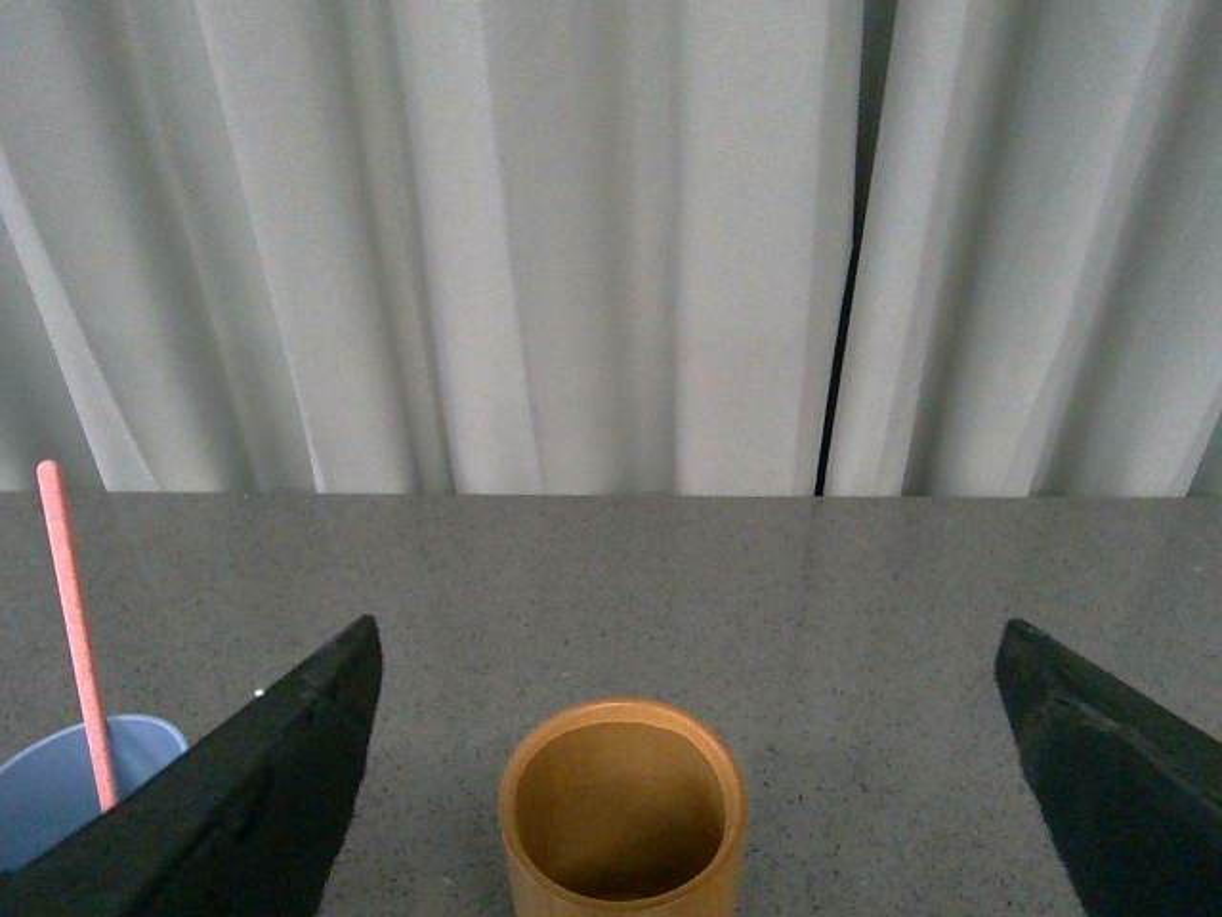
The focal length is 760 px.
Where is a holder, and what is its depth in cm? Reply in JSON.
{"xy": [625, 812], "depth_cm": 30.8}
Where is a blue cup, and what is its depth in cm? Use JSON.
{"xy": [77, 780], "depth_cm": 30.8}
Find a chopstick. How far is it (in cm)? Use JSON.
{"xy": [75, 619], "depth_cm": 29.8}
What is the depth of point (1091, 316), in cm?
58.6
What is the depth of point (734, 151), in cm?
50.8
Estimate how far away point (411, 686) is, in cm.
46.5
